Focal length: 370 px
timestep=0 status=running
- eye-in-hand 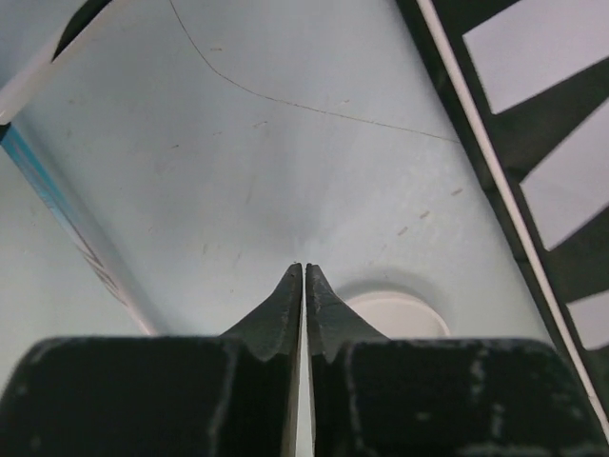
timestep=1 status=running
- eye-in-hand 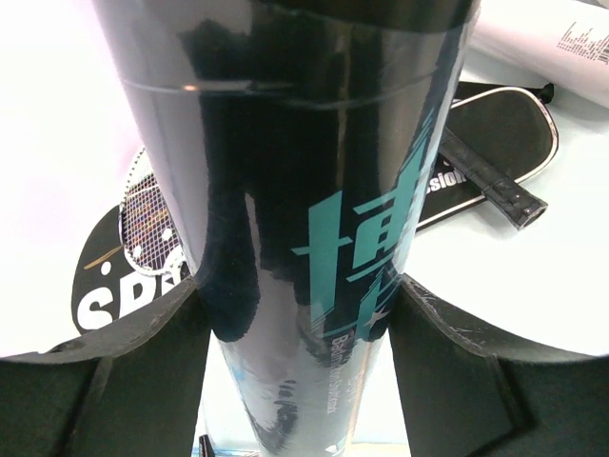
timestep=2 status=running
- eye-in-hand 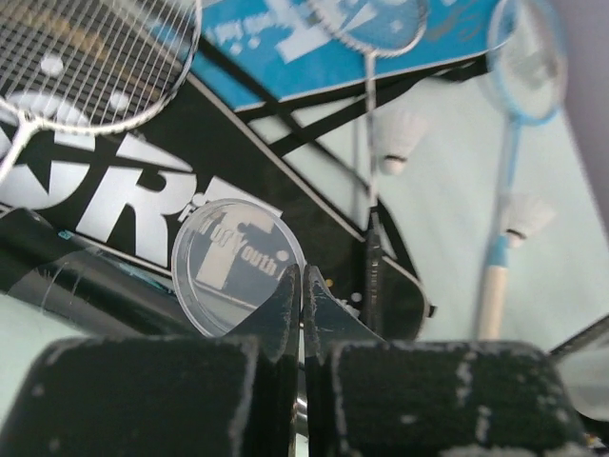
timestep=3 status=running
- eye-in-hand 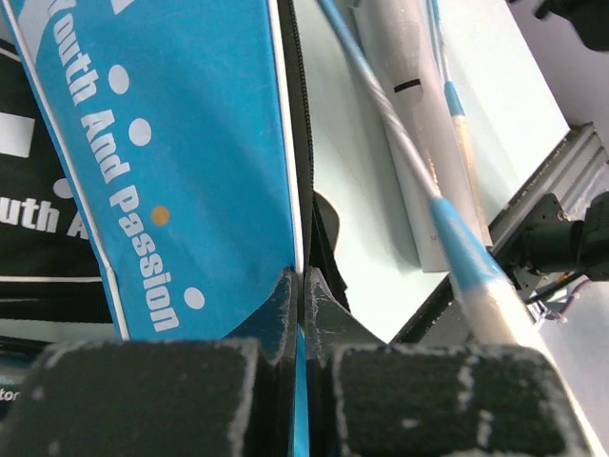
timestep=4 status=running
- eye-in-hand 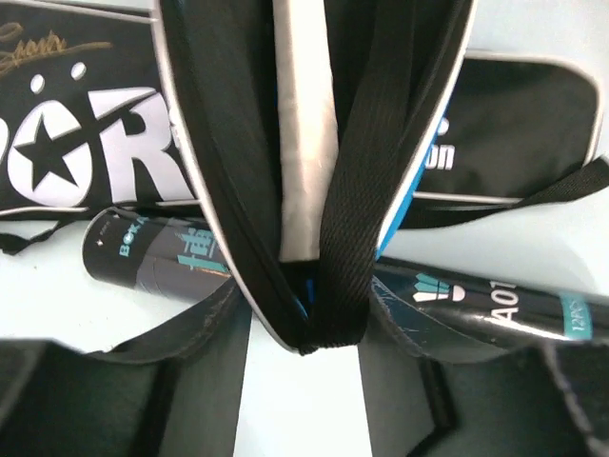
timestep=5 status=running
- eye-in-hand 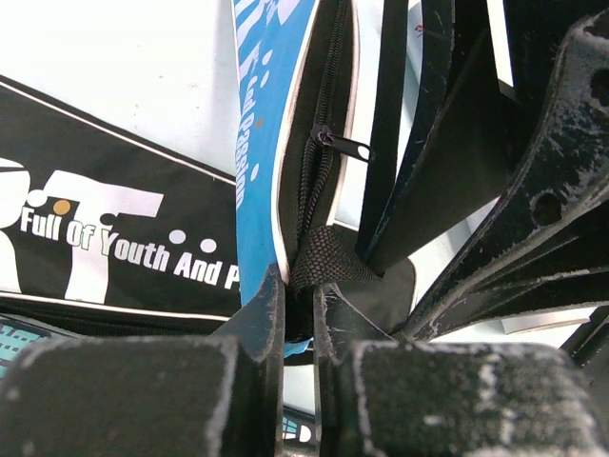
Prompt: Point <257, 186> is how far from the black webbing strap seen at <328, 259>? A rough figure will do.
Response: Roughly 5 cm.

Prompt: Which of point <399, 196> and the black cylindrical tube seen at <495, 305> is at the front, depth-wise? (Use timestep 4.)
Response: Point <399, 196>.

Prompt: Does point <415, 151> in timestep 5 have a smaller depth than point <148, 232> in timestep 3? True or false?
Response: True.

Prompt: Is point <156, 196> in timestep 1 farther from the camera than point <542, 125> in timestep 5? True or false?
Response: True.

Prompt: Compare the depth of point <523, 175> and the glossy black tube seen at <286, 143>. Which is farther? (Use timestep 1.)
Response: Point <523, 175>.

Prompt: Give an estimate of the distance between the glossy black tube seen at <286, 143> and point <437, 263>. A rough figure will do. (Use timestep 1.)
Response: Roughly 33 cm.

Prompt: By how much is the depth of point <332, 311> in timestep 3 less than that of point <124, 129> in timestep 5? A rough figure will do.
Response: 24 cm.

